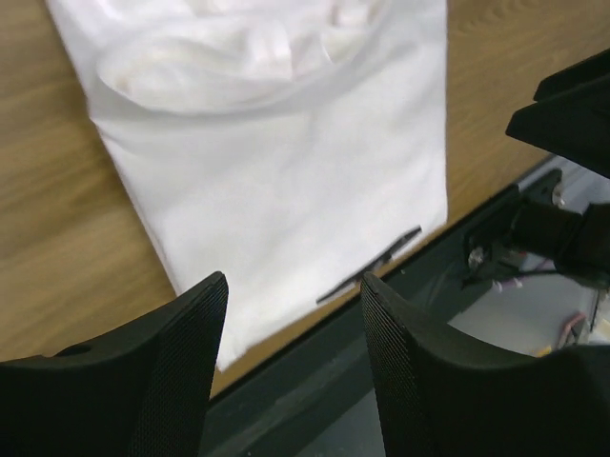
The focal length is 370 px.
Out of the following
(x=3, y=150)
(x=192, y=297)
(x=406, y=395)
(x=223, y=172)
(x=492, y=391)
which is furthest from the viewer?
(x=223, y=172)

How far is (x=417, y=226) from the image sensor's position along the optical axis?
333mm

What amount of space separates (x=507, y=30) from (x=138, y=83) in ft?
1.119

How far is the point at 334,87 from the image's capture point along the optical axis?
0.807 ft

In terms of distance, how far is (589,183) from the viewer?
576 mm

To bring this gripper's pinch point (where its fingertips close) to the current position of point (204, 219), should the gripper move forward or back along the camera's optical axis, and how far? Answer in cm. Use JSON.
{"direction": "forward", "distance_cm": 7.1}

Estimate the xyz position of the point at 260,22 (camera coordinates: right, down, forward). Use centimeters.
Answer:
(-2.4, -11.0, 19.3)

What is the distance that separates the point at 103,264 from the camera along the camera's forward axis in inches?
8.32

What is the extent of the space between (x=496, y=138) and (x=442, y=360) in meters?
0.397

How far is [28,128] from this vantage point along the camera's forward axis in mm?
173

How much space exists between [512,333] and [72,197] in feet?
2.081

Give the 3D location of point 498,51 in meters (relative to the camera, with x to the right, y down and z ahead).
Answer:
(0.182, -0.172, 0.351)

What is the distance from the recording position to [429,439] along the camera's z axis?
6.7 centimetres

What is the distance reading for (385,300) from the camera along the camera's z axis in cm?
10.9

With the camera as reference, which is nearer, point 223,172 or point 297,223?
point 223,172

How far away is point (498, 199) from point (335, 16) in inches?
12.12

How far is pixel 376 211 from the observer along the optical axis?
0.981ft

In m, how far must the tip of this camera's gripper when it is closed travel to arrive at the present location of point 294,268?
0.123

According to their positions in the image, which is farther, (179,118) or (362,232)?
(362,232)

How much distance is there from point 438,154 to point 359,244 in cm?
10.8

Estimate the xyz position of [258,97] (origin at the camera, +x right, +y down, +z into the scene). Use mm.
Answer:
(-27, -76, 209)

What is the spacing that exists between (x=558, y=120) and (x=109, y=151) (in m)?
0.212

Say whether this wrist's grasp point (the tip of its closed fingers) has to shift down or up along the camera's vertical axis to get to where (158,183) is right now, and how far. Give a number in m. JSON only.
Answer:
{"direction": "up", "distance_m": 0.045}

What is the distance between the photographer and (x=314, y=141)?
25.5 cm

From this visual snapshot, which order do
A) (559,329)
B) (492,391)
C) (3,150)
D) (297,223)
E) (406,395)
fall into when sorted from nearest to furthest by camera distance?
(492,391) < (406,395) < (3,150) < (297,223) < (559,329)

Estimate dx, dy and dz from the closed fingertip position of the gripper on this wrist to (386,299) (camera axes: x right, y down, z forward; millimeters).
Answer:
(30, 1, -39)

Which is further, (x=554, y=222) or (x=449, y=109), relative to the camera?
(x=554, y=222)
